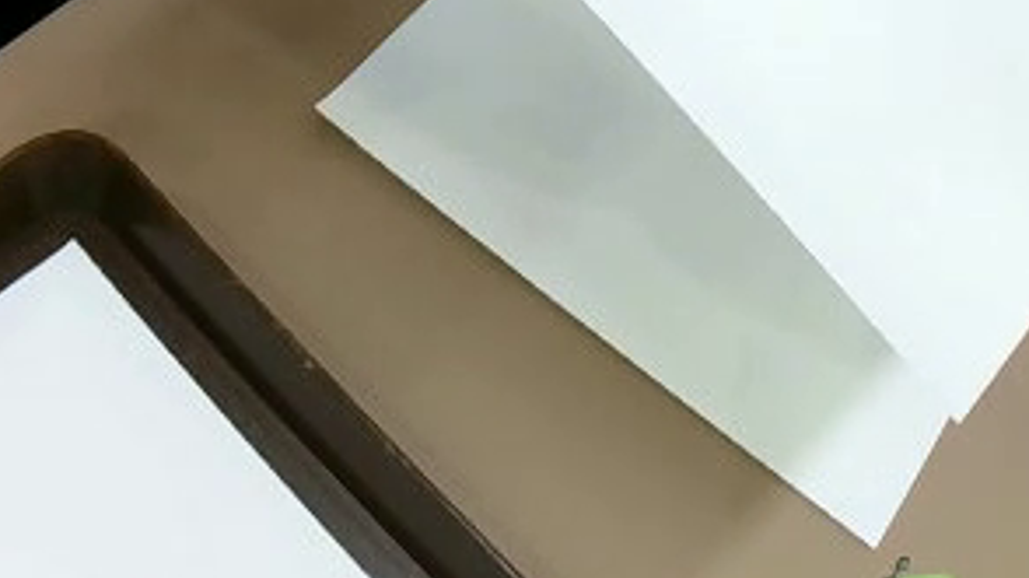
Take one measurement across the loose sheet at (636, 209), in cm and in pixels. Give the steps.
Actual span ≈ 29.6 cm
Edges: (408, 19), (927, 452)
Span in pixels = √((927 - 408)² + (452 - 19)²) = 676 px
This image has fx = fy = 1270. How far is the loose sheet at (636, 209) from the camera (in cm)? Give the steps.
Depth = focal length × actual span / span in pixels = 1270 × 29.6 / 676 = 55.6 cm
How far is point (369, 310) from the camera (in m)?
0.50
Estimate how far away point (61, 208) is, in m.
0.48
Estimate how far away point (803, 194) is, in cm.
36.6
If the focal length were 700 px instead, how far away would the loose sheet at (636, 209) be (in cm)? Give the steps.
Depth = focal length × actual span / span in pixels = 700 × 29.6 / 676 = 30.7 cm
